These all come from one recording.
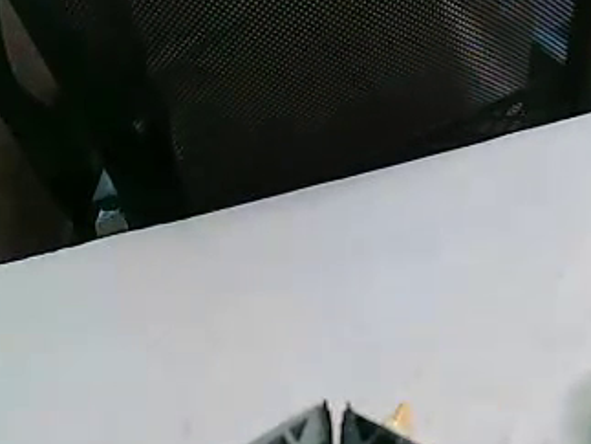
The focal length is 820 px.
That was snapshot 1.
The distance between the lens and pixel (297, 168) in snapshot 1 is 68.4 centimeters.
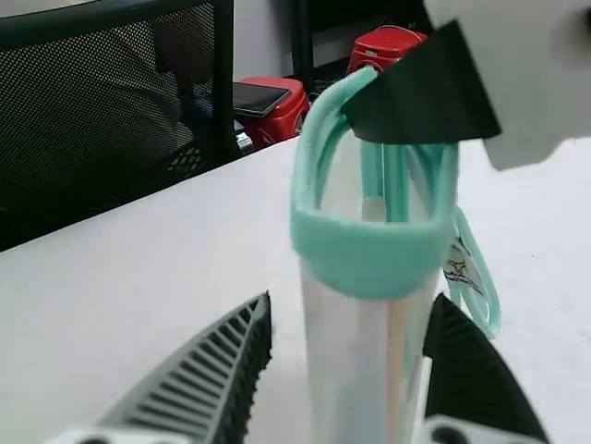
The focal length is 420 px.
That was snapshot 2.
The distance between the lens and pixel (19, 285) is 39.3 centimeters.
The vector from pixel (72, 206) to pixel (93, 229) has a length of 22.1 centimeters.
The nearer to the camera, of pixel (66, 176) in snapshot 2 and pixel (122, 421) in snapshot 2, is pixel (122, 421) in snapshot 2.
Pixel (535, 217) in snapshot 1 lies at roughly 38.9 centimeters from the camera.
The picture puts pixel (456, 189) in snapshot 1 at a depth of 42.9 centimeters.
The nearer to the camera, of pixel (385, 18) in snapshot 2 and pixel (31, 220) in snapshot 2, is pixel (31, 220) in snapshot 2.
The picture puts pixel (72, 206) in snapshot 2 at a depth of 62.3 centimeters.
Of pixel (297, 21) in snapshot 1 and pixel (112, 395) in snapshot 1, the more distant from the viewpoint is pixel (297, 21) in snapshot 1.
